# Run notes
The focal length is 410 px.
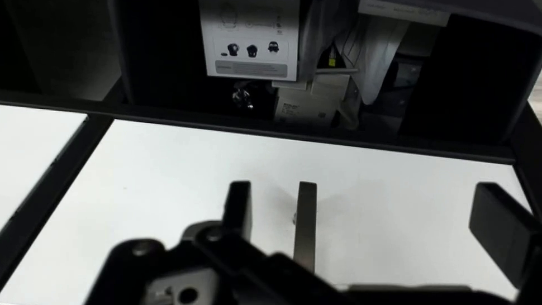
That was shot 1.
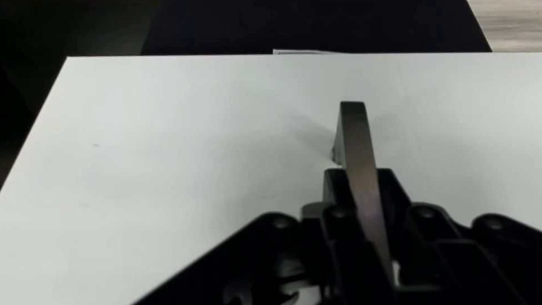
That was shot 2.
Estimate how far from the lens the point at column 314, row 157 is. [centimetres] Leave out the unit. 19.7
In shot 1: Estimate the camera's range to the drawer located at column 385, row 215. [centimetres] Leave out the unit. 28.3
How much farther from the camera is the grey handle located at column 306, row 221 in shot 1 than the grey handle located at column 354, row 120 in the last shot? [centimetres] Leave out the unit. 6.4
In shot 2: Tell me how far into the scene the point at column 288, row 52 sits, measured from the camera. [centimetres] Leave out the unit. 34.5
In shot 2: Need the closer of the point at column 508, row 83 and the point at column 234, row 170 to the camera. point at column 234, row 170
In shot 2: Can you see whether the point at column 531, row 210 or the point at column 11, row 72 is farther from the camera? point at column 11, row 72
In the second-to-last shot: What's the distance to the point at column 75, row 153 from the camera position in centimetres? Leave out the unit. 31.5
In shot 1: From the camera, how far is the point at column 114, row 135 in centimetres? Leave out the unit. 33.3
